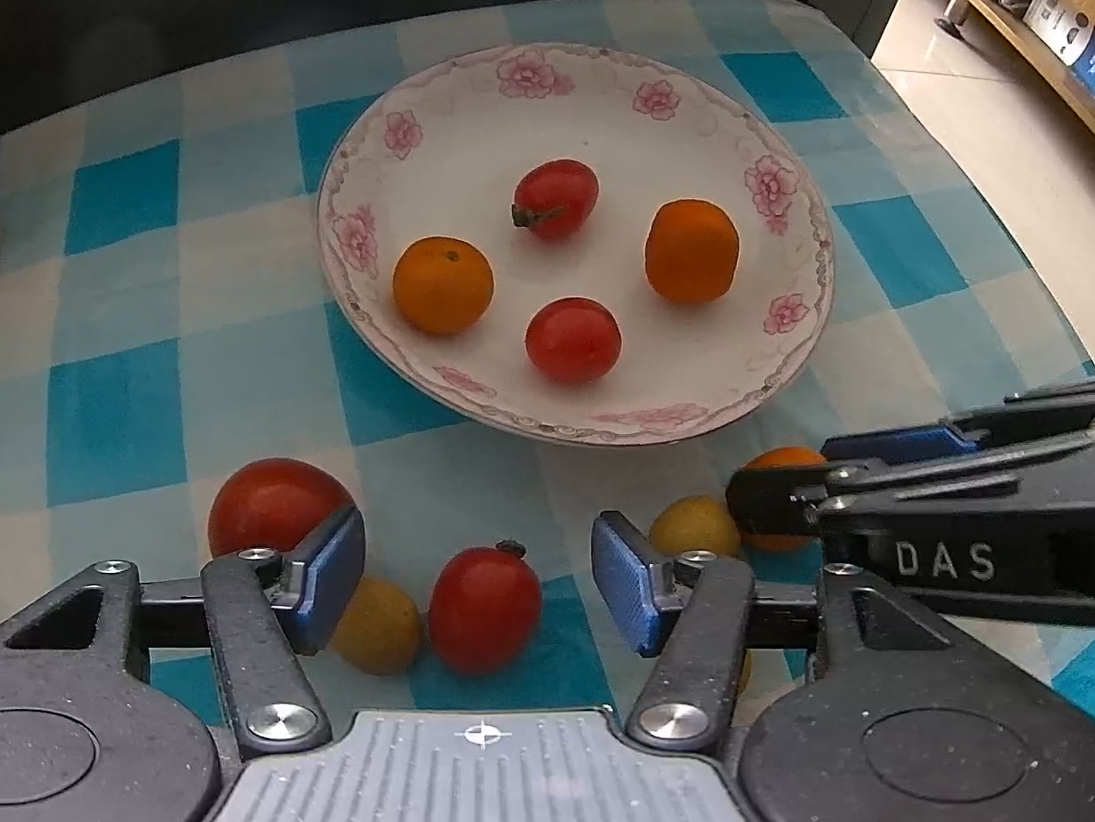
Assuming grippers parked at each side edge of the image and the closer one picks things up, will the right gripper pick up the big red tomato at (273,503)?
Answer: No
Suppose the white floral plate at (436,157) and the small red tomato at (485,603) traded containers that were each made to measure. Which would end up not fitting, the white floral plate at (436,157) or the small red tomato at (485,603)?
Answer: The white floral plate
With x increasing rightward in the image, would sorting the list [the small red tomato at (485,603), the big red tomato at (273,503)] by ascending x leave it unchanged?
Answer: No
Which should you avoid if you want the larger object, the small red tomato at (485,603) or the white floral plate at (436,157)?
Answer: The small red tomato
If something struck the blue checked cloth at (155,334) on its left as seen in the photo, would the blue checked cloth at (155,334) move toward the edge or the middle of the frame?
Answer: The middle
